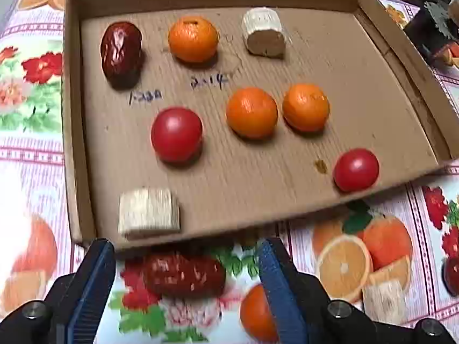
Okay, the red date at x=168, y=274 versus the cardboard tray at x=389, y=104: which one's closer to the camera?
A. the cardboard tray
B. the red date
B
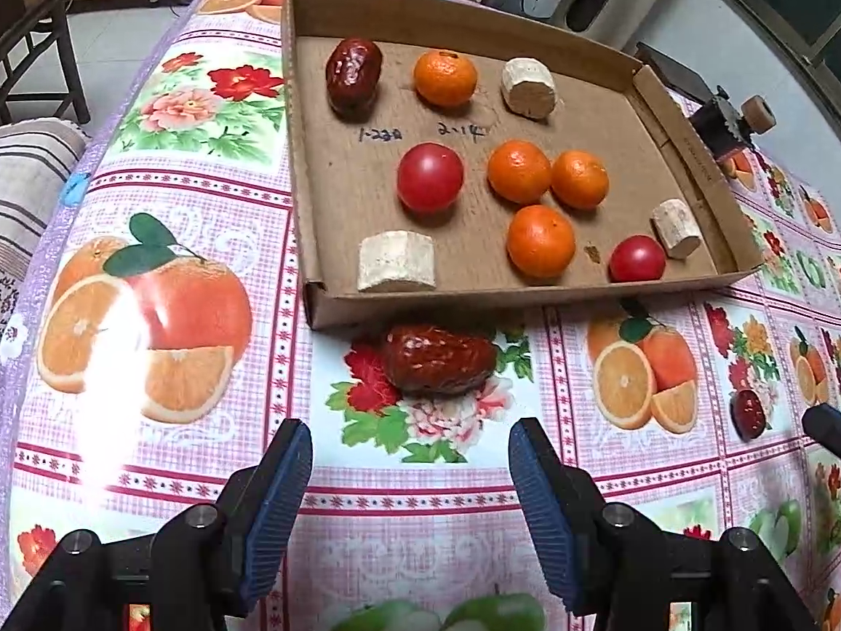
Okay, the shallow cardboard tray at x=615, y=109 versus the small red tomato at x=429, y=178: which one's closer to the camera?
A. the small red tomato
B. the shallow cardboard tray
A
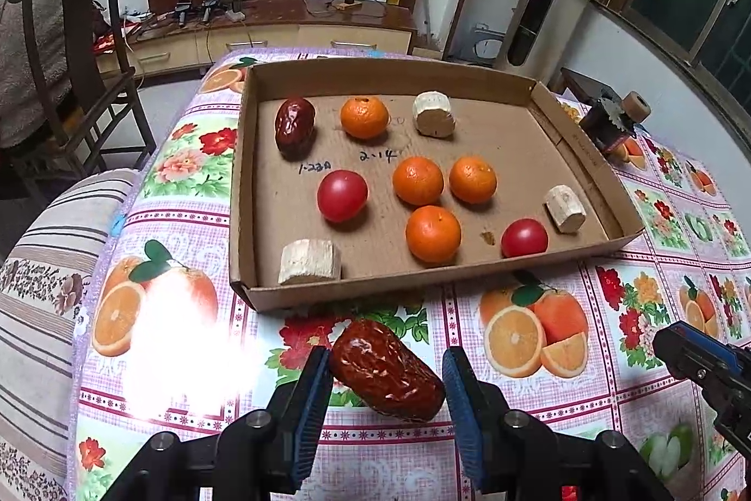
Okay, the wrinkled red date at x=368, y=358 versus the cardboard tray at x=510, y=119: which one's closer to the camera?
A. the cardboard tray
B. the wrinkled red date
B
